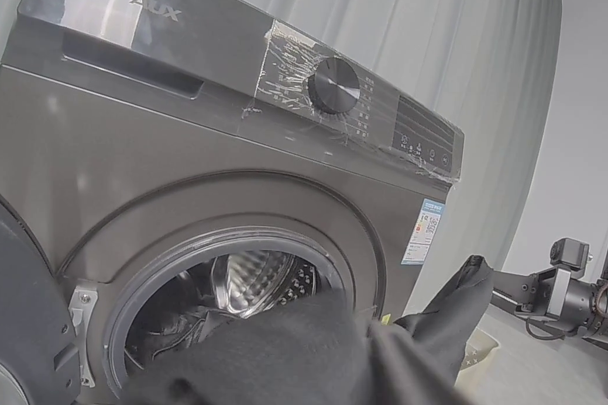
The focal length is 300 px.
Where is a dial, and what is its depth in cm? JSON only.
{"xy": [335, 87], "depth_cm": 31.2}
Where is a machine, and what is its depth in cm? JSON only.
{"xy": [202, 168], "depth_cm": 27.1}
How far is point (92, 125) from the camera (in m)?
0.213
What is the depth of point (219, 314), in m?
0.505
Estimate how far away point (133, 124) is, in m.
0.231
